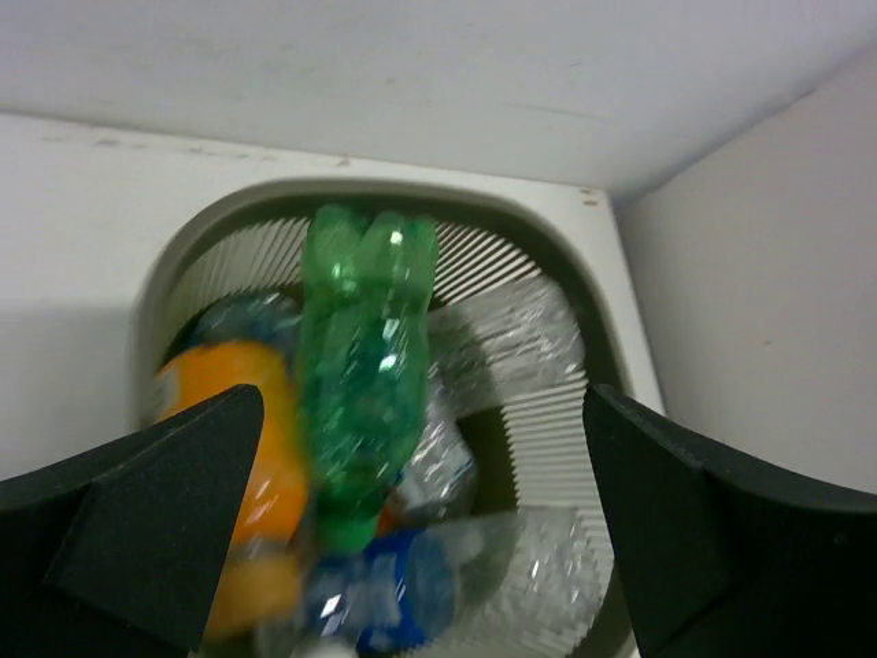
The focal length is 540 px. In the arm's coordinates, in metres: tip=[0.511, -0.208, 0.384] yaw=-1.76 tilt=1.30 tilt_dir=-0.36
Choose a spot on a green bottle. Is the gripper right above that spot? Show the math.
Green bottle: at (359, 413)
Spot straight below the gripper: (320, 436)
Offset right in the picture ~ 0.014 m
Offset up in the picture ~ 0.009 m
Picture right, in the arm's axes = (cos(yaw), sin(yaw)) = (cos(-1.76), sin(-1.76)) = (-0.188, -0.982)
Picture up, in the arm's axes = (-sin(yaw), cos(yaw)) = (0.982, -0.188)
Move = offset right * picture right + offset up * picture up = 0.014 * (-0.188, -0.982) + 0.009 * (0.982, -0.188) = (0.006, -0.015) m
New position = tip + move = (0.511, -0.208) + (0.006, -0.015) = (0.517, -0.223) m
Distance to move = sqrt(0.006**2 + (-0.015)**2) = 0.016 m
Lined up (within 0.02 m)? 0.016 < 0.02, so yes
